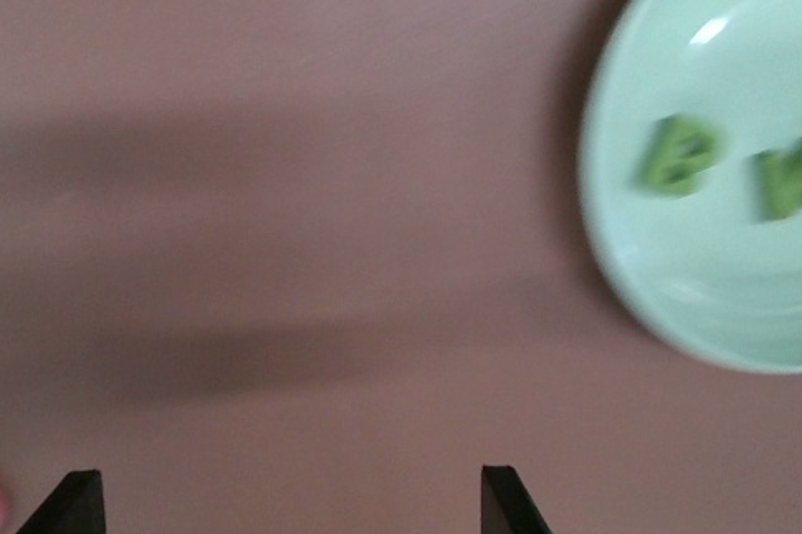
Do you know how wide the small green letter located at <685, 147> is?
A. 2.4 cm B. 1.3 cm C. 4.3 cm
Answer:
A.
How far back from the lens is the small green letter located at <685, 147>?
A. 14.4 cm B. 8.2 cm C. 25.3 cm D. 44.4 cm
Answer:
C.
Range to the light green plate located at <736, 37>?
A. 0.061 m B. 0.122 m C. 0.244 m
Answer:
C.
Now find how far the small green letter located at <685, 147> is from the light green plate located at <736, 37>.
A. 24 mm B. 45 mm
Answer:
B.
